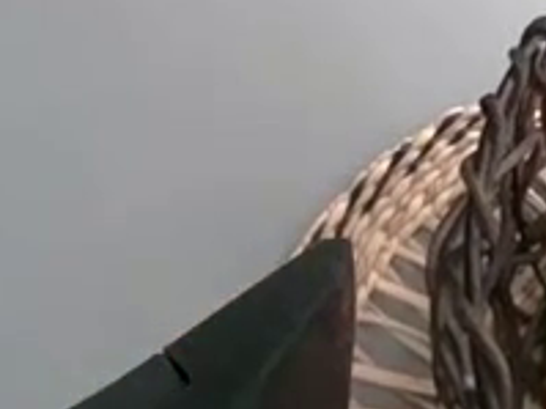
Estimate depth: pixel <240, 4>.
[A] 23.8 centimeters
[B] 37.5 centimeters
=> [B] 37.5 centimeters
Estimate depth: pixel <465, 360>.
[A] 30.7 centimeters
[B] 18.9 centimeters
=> [B] 18.9 centimeters
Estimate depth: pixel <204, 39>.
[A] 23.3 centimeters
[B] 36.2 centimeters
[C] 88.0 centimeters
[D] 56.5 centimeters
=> [B] 36.2 centimeters
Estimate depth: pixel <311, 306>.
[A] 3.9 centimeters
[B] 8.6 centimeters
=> [B] 8.6 centimeters
